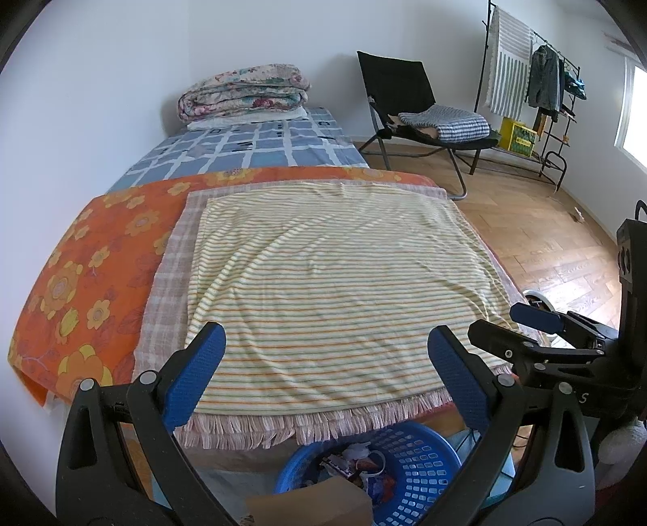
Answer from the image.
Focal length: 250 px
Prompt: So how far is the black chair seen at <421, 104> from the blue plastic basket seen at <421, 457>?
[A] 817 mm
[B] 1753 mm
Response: B

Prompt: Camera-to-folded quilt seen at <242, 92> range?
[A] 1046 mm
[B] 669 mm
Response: A

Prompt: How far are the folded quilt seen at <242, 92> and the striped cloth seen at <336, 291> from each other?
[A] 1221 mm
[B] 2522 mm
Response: A

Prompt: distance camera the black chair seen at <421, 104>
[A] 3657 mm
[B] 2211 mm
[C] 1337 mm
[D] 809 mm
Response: C

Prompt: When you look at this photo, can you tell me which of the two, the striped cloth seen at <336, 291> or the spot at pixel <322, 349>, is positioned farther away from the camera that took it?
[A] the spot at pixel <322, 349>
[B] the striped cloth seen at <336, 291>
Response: B

